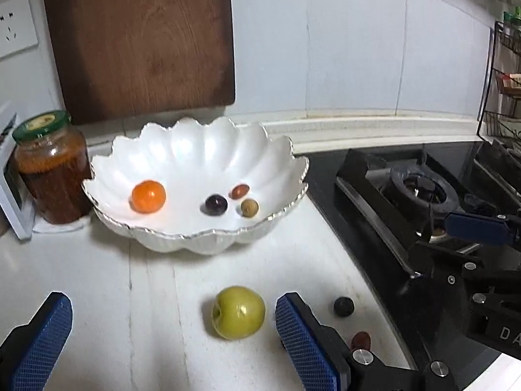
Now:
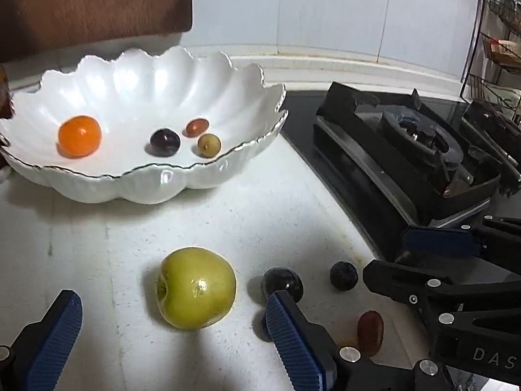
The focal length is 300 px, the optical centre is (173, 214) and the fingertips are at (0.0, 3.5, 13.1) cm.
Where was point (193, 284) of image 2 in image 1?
[237, 309]
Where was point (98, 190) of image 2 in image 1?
[170, 244]
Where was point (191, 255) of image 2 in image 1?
[236, 290]
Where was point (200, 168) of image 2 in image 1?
[244, 232]
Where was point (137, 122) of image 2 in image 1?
[191, 185]
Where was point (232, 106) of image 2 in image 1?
[267, 173]
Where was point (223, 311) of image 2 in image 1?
[257, 329]
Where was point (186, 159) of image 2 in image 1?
[232, 219]
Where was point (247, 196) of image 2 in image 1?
[278, 249]
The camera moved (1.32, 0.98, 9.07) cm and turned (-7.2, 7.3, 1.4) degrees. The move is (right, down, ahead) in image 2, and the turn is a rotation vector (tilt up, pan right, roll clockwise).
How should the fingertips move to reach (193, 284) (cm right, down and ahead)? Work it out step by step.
Match in image 1: (237, 309)
Lens distortion: too large to triangulate
Depth by eye ≈ 15.3 cm
Right of the camera ≈ 1.1 cm
Down from the camera ≈ 3.7 cm
Offset = (right, down, depth) - fingertips = (1.1, 3.7, 15.3) - (0.0, 3.5, 13.1) = (1.1, 0.2, 2.2) cm
Between the fingers? no
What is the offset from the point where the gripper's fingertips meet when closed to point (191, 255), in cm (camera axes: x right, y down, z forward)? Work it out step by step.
Match in image 1: (236, 290)
Lens distortion: small
Corrected for the turn = (236, 290) rotated by (7.2, -7.3, -1.4) degrees = (197, 249)
Parallax in x = 197 - 191 = 6 px, too small to triangulate
Depth by eye ≈ 16.4 cm
Right of the camera = (x - centre x) · depth / focal length = (191 - 173) · 16.4 / 300 = 1.0 cm
Down from the camera = (y - centre y) · depth / focal length = (255 - 214) · 16.4 / 300 = 2.2 cm
Offset = (right, down, depth) - fingertips = (1.0, 2.2, 16.4) - (0.0, 3.5, 13.1) = (1.0, -1.3, 3.3) cm
Between the fingers? no
